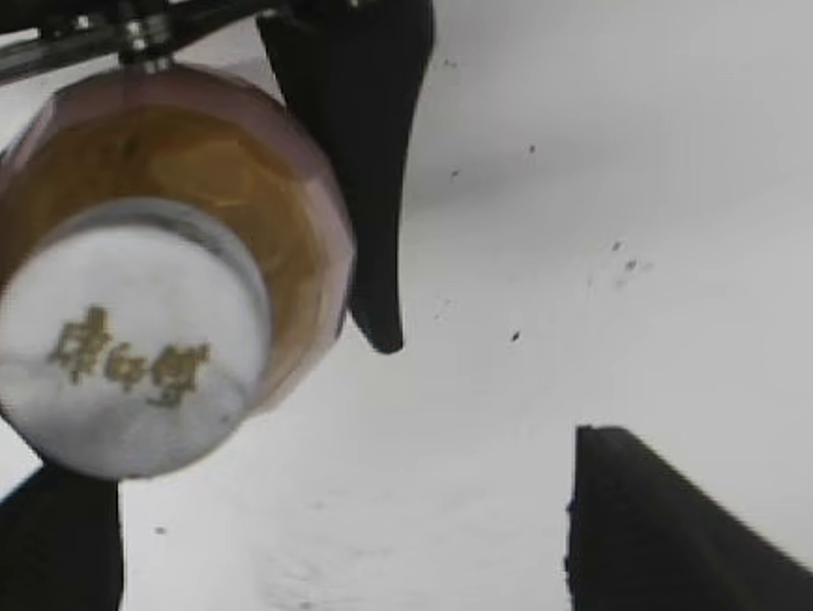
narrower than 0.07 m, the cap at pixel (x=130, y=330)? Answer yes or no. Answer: Yes
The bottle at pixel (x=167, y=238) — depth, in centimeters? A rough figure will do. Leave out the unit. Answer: 10
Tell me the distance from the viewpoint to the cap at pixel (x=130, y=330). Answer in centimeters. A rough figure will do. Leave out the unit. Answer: 10
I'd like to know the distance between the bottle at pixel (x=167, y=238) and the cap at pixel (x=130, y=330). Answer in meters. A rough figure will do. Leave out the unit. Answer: 0.01
